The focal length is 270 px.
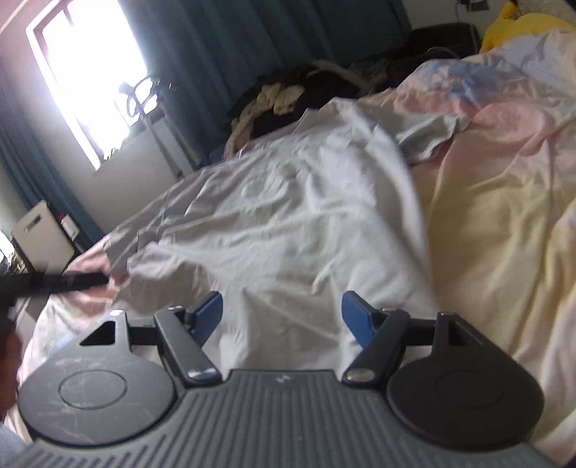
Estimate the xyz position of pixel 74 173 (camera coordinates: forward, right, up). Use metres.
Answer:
(1.469, -1.482, 0.420)

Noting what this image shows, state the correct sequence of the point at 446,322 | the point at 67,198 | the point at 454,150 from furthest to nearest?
the point at 67,198 > the point at 454,150 > the point at 446,322

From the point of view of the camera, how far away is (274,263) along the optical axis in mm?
252

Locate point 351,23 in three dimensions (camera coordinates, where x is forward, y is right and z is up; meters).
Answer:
(1.254, 0.434, 1.297)

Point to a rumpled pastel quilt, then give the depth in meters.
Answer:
[486, 201], 0.200 meters

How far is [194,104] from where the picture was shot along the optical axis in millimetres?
1359

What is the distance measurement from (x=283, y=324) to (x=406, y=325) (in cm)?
12.1

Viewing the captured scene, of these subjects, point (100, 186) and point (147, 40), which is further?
point (100, 186)

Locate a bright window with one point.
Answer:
[90, 64]

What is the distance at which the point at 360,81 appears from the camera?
1.117 m

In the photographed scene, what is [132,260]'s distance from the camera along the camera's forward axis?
1.081 feet

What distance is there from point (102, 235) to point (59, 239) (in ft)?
2.310

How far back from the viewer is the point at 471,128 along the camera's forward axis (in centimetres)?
30.1

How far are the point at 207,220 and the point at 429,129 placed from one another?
1.116 ft

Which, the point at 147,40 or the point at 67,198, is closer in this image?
the point at 147,40

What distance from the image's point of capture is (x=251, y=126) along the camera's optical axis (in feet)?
4.106

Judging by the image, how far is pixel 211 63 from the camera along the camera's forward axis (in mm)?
1281

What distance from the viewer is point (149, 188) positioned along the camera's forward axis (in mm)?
1607

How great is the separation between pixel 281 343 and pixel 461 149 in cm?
29.8
